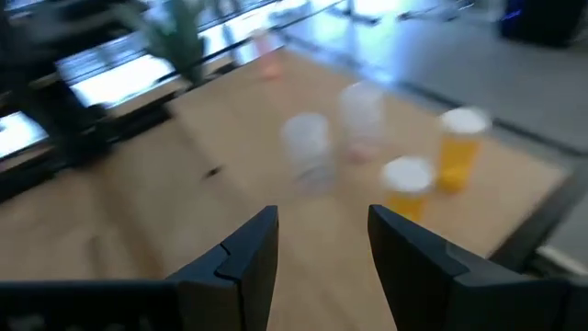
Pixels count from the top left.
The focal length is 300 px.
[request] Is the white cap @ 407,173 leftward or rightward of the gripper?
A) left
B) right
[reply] B)
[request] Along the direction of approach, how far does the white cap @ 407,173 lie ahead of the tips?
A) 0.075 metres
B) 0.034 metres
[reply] A)
